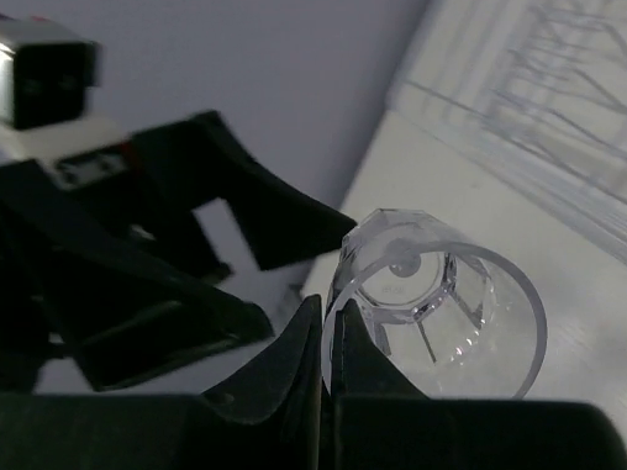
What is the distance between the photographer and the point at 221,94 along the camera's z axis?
2.124ft

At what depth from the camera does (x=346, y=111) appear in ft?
2.351

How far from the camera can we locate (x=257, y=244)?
11.46 inches

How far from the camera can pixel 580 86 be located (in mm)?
436

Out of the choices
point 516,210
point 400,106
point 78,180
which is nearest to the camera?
point 78,180

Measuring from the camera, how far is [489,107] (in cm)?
52.9

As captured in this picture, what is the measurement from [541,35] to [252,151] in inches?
15.56

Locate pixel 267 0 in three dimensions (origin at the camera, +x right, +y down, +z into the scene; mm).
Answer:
(-57, -290, 608)

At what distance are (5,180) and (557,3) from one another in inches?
20.03

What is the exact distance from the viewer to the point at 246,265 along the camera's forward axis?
798mm

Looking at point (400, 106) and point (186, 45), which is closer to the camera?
point (186, 45)

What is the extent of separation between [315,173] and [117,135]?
0.500m

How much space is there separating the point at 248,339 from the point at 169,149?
13.5 centimetres

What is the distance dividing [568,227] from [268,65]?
426 mm

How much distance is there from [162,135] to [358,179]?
0.484 meters

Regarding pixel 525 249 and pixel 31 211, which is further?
pixel 525 249

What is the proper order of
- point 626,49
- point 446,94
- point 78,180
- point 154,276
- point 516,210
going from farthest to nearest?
point 446,94 > point 516,210 > point 626,49 > point 78,180 > point 154,276

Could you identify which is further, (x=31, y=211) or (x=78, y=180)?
(x=78, y=180)

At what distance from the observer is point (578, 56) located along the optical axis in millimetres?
444

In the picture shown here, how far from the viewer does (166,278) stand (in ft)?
0.630

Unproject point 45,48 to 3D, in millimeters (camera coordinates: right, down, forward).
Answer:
(-119, -83, 224)

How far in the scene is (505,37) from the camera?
529 mm

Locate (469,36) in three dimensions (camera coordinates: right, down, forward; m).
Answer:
(0.190, -0.242, 0.580)
